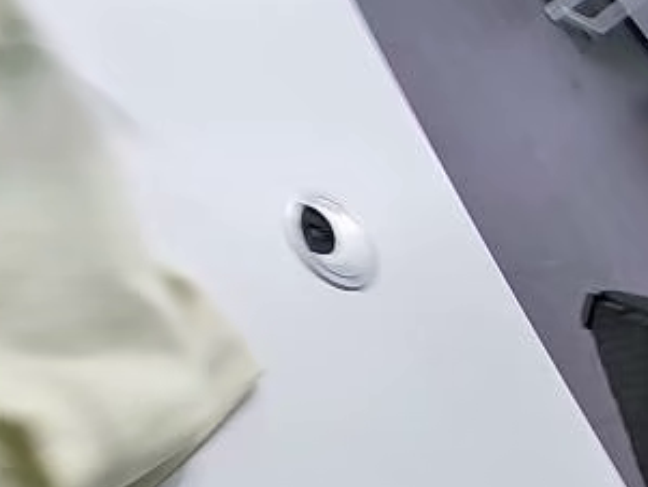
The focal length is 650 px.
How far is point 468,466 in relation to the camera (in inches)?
11.65

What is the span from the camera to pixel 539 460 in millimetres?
333

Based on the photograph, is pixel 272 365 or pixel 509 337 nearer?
pixel 272 365

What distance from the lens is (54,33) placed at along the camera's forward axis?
277 millimetres

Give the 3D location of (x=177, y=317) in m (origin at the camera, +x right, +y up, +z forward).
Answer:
(-0.054, -0.028, 0.238)

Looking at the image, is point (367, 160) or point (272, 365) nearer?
point (272, 365)

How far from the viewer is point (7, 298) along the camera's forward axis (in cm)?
19.8

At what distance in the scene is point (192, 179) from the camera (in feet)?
0.93

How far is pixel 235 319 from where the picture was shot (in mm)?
256

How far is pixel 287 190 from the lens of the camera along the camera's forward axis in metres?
0.32

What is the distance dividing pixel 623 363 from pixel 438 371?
234mm

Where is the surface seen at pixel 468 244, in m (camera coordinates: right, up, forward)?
(0.088, -0.001, 0.410)

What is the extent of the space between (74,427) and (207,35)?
0.769ft

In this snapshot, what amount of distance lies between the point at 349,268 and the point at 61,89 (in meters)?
0.15

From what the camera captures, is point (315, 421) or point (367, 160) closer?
point (315, 421)

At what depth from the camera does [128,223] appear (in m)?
0.25

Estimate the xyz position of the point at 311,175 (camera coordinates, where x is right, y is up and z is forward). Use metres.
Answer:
(-0.007, 0.035, 0.343)

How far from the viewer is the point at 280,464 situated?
0.23m

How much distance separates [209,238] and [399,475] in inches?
4.91

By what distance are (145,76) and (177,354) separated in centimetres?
14.2

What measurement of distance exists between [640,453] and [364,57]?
41.0 cm
